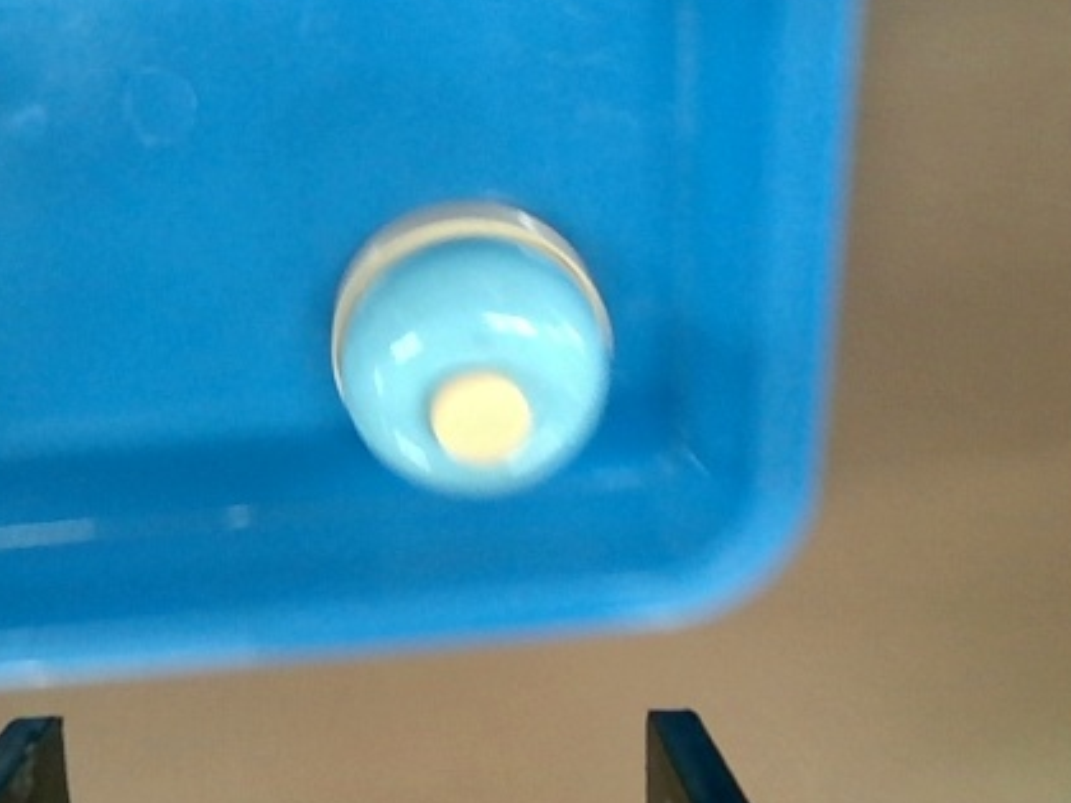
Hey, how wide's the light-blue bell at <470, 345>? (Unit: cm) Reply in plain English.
Somewhere near 6.1 cm.

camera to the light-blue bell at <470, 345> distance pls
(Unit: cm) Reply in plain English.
It's about 20.0 cm away.

